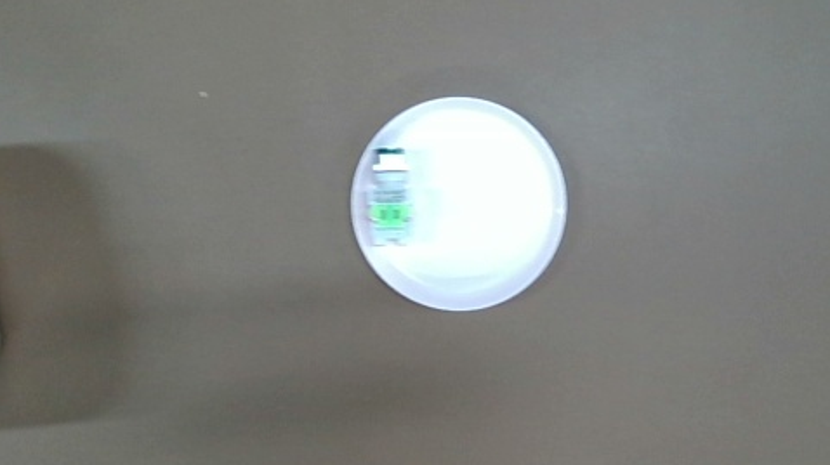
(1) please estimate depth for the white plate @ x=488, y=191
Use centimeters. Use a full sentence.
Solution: The range from the camera to the white plate @ x=488, y=191 is 59.5 centimeters.
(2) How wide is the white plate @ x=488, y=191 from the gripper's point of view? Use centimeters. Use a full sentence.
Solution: In reality, the white plate @ x=488, y=191 is 18.6 centimeters wide.
